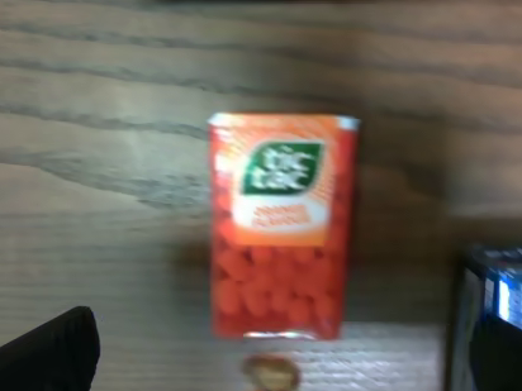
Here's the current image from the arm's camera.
Input: To head to the gold foil-wrapped candy, should the orange rectangular plastic mint box seen at [281, 224] move down or up in the image?
Output: Down.
Input: Is advancing the gripper 9.4 mm too little to take its fingertips up to the gold foil-wrapped candy? (Y/N)
Output: Y.
Input: Is it true that advancing the gripper 39 mm would make its fingertips undershoot the orange rectangular plastic mint box seen at [281, 224]? (Y/N)
Output: N.
